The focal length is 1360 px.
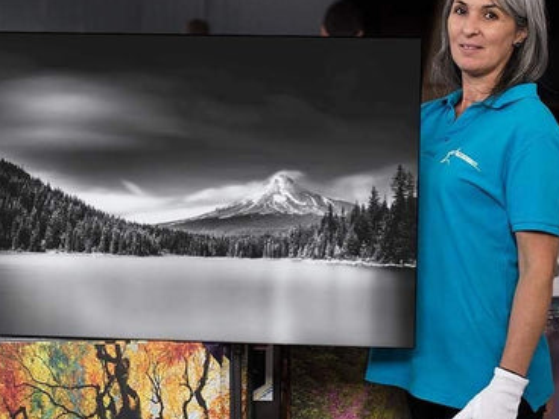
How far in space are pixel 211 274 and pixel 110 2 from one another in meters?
11.5

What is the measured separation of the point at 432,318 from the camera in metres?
2.76

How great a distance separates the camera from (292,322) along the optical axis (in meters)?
2.76

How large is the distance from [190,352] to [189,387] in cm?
8

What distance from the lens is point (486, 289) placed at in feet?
8.81

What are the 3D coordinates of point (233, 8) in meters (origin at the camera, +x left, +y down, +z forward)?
(0.47, -2.05, 13.93)

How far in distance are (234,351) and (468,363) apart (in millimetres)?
491

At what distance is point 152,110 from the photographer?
278cm

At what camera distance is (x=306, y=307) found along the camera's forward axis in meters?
2.75

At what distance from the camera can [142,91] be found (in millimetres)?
2783

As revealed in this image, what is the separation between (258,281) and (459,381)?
0.45m

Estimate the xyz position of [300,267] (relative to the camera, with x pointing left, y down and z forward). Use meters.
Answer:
(-0.04, 0.12, 2.76)

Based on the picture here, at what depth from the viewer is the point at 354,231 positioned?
273 centimetres

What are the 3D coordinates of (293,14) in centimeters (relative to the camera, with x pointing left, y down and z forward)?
(-15, -199, 1396)

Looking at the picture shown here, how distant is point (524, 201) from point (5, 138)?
1.06 metres

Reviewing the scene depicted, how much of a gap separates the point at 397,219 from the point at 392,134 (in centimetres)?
17

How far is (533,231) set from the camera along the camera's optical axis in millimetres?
2578

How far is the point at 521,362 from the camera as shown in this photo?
8.53 ft
